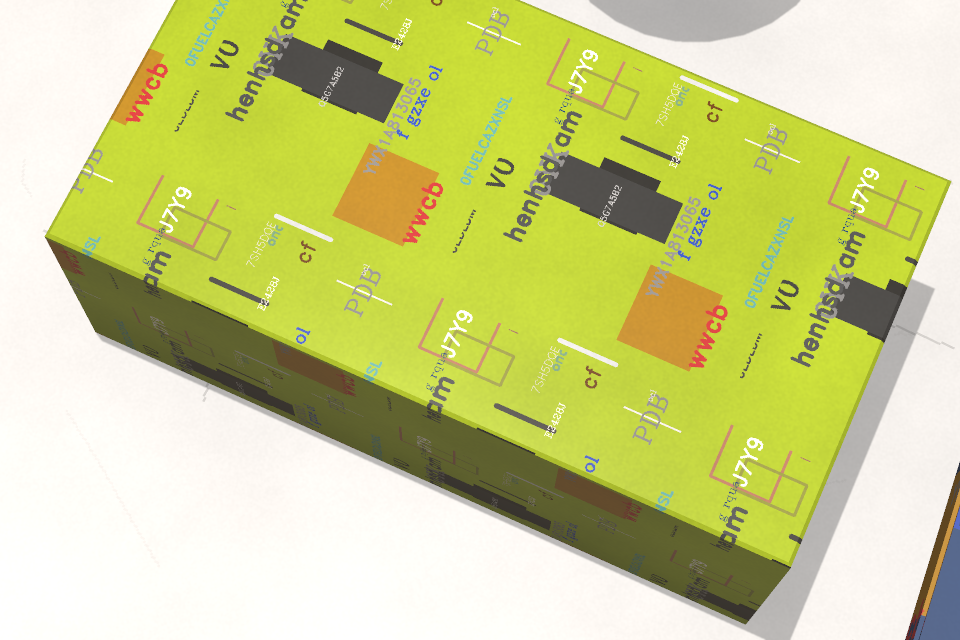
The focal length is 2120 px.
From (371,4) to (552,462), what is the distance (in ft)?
0.337

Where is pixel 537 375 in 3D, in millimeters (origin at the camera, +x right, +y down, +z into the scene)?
(11, 11, 412)

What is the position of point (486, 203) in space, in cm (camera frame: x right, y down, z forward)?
(0.1, -2.3, 42.3)

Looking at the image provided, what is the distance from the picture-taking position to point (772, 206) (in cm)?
42.3

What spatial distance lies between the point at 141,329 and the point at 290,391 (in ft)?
0.119

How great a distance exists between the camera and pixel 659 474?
1.333 ft

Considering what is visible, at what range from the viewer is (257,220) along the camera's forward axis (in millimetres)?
421

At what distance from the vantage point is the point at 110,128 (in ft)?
1.399

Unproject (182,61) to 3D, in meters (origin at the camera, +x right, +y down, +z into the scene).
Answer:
(-0.060, -0.052, 0.431)

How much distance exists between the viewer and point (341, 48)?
0.433 meters

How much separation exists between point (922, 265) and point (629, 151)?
3.85 inches

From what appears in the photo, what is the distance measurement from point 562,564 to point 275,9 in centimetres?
13.6

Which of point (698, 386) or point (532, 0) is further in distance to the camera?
point (532, 0)

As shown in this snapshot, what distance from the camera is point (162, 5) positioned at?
0.507 metres

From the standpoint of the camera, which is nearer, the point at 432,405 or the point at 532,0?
the point at 432,405

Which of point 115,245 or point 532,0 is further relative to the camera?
point 532,0

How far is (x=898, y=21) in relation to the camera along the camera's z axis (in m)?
0.508

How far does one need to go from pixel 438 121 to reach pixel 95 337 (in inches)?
4.13

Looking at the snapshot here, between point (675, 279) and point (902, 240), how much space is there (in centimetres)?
4.6

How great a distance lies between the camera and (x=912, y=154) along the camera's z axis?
49.8cm

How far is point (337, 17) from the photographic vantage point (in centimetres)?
43.5
